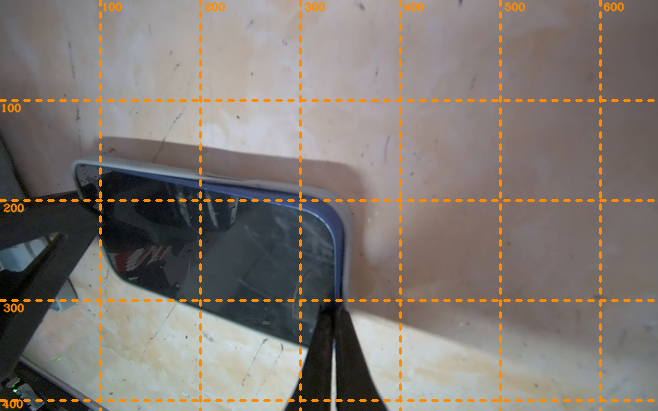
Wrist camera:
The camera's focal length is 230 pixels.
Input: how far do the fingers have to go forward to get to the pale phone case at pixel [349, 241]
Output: Something like 1.1 cm.
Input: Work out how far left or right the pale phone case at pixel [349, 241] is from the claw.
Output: Around 0.7 cm right.
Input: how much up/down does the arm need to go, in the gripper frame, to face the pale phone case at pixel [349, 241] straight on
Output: Target offset 3.4 cm up.
